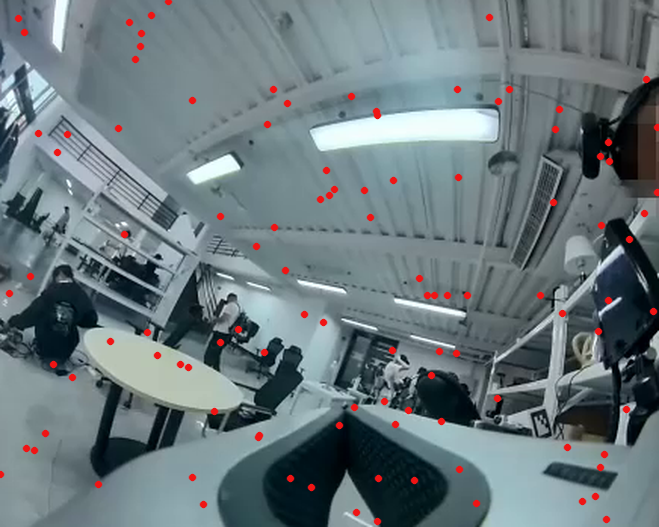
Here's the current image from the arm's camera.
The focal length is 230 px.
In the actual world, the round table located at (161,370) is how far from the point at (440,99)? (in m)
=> 2.40
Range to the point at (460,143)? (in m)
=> 1.50
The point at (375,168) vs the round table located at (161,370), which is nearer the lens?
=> round table located at (161,370)
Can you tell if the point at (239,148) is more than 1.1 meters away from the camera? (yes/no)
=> Yes.
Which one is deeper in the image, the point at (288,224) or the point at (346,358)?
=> point at (346,358)
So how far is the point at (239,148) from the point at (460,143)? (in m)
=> 2.28
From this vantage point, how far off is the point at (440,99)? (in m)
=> 1.30
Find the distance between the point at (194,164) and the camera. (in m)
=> 3.06
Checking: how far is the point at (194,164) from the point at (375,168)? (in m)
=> 2.69
